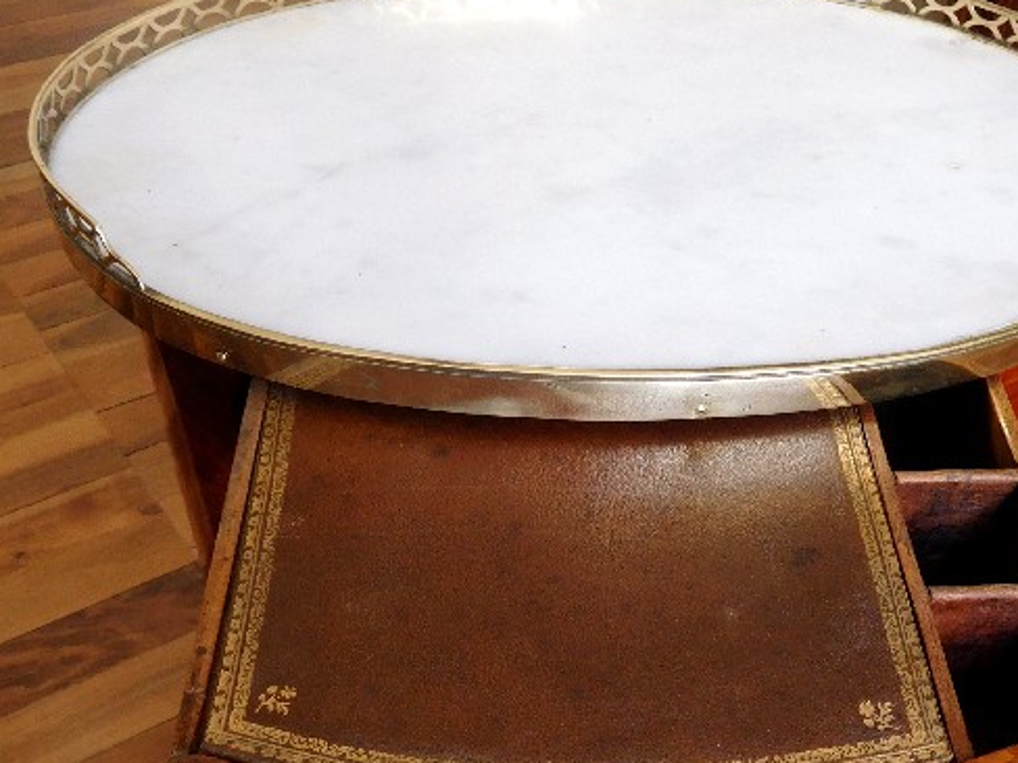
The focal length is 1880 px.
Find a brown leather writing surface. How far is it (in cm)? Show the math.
Pixel: (568, 607)
Opposite edges: (230, 595), (912, 626)
Apparent span = √((912 - 230)² + (626 - 595)²) = 683 px
Actual span ≈ 25.7 cm
Distance = focal length · actual span / apparent span = 1880 · 25.7 / 683 = 70.7 cm
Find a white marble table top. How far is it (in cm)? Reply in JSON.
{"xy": [601, 174], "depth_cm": 89.1}
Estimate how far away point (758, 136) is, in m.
0.931
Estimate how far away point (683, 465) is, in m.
0.771
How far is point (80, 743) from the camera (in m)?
1.024
